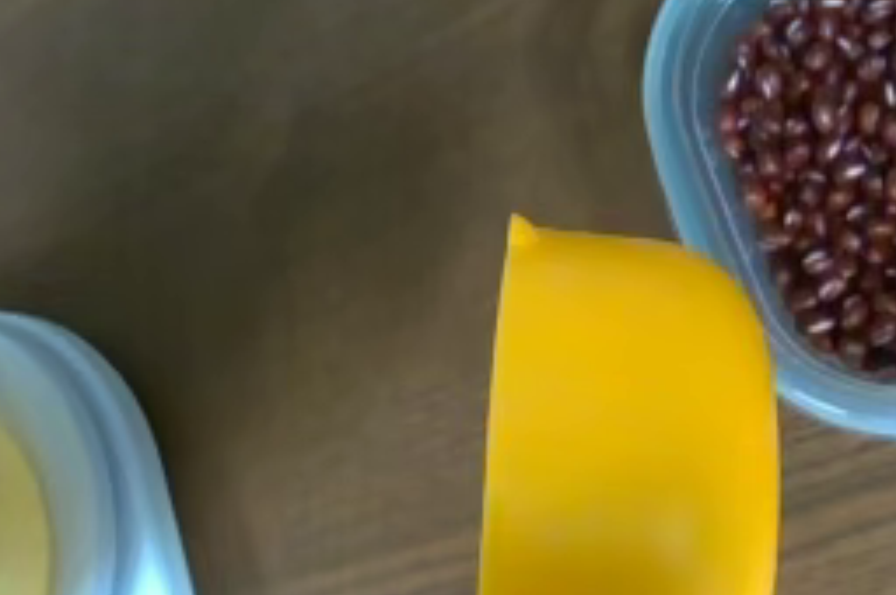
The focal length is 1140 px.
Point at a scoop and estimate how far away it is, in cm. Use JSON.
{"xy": [631, 400], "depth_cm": 10.4}
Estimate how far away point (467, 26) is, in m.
0.351
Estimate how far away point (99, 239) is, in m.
0.404
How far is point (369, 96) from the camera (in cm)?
36.3
